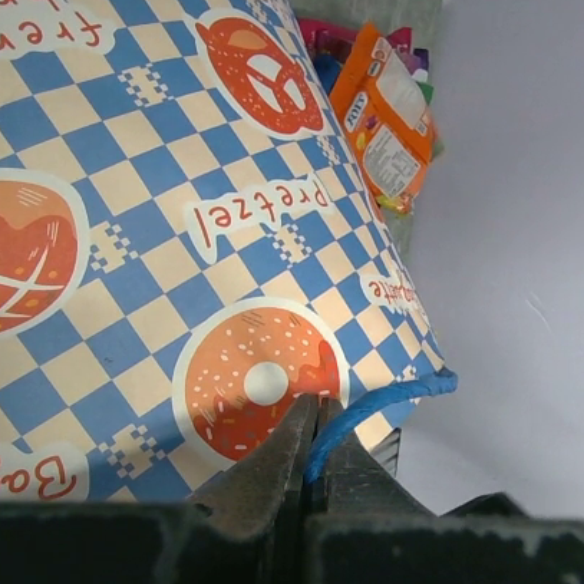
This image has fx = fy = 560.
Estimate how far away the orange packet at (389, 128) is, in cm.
53.8
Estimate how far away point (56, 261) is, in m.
0.142
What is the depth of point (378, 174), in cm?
56.3
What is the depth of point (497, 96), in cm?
85.4
